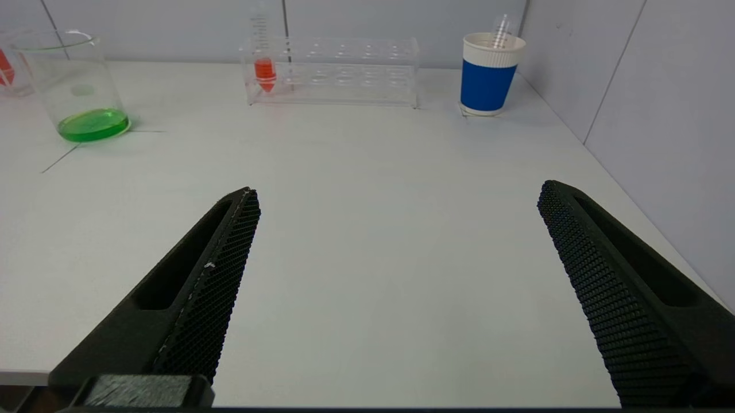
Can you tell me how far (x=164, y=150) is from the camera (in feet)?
1.373

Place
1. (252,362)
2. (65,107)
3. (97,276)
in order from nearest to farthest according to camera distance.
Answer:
1. (252,362)
2. (97,276)
3. (65,107)

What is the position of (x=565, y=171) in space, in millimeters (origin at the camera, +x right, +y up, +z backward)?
(210, 43, -400)

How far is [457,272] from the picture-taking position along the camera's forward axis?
284 millimetres

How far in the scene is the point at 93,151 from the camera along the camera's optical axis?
16.26 inches

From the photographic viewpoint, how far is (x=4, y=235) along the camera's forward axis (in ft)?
1.001

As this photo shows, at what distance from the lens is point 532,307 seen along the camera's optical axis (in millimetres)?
259

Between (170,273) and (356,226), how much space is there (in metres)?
0.238

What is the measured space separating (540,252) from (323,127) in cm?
29.3

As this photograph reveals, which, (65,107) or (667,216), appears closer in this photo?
(667,216)

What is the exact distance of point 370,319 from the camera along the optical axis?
249mm

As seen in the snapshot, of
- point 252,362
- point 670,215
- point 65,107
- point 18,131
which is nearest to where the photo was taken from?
point 252,362

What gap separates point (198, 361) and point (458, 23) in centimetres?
67.3

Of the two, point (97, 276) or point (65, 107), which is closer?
point (97, 276)

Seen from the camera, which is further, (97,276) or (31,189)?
(31,189)

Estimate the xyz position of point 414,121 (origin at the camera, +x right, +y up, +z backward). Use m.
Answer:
(0.058, 0.117, -0.487)

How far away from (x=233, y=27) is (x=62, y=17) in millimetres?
290

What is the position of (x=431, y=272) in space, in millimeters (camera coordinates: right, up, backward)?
(46, -46, -283)

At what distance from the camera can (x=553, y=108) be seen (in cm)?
52.6

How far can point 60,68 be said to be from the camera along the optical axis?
1.252 ft

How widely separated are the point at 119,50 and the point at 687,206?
2.754ft

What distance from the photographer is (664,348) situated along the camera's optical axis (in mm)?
70

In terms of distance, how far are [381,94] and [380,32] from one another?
17.4 centimetres
